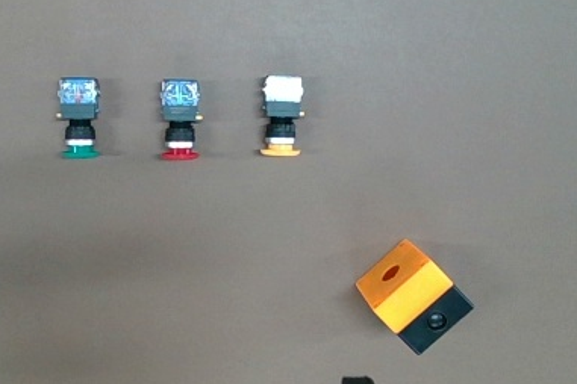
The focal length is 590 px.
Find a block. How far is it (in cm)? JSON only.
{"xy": [408, 291], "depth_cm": 54.3}
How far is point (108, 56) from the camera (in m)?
0.578
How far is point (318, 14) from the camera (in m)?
0.569
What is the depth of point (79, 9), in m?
0.570
